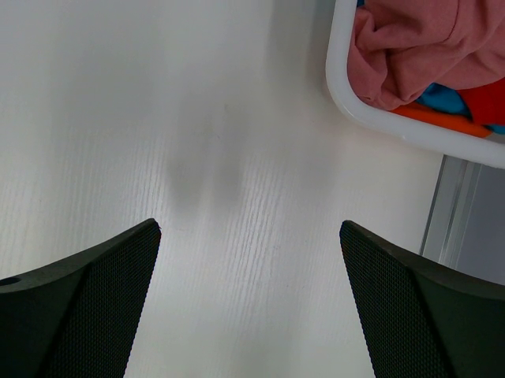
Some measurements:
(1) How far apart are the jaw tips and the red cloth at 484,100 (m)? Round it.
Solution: 0.22
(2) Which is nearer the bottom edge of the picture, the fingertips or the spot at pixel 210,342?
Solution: the spot at pixel 210,342
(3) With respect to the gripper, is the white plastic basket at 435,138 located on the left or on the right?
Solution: right
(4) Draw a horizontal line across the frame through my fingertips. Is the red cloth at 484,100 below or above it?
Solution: above
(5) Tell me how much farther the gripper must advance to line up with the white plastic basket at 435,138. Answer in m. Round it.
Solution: 0.08
